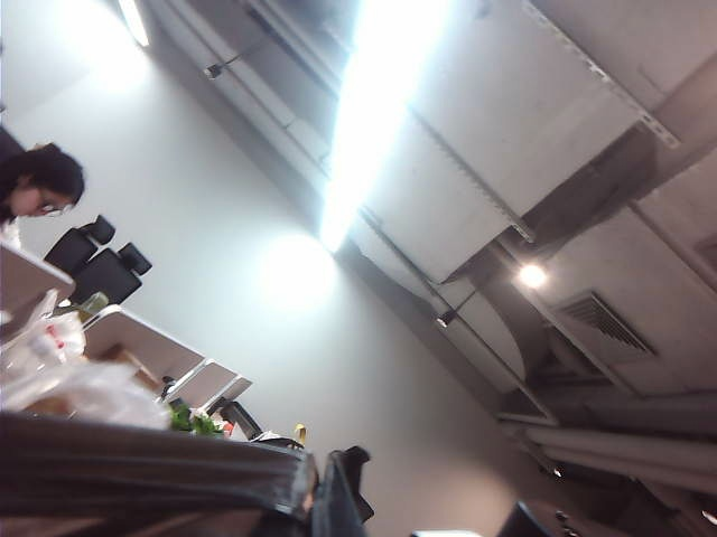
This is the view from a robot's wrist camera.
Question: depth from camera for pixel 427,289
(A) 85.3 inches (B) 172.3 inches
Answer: B

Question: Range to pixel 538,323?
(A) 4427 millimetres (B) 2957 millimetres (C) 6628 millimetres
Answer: A

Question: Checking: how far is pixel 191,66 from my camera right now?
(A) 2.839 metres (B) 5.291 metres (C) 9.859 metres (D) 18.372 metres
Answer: B

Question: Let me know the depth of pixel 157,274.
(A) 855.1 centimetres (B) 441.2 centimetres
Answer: B

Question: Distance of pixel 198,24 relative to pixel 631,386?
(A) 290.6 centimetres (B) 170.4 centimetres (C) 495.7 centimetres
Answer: C

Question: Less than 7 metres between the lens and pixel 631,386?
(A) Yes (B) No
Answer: A

